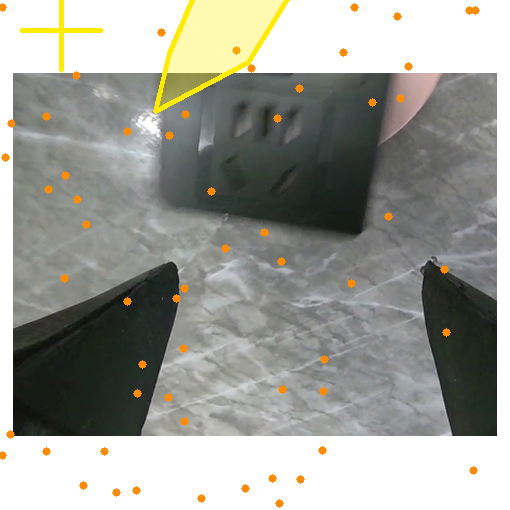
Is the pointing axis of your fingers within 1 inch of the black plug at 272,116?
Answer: No.
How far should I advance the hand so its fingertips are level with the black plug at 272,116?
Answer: 0.2 inches.
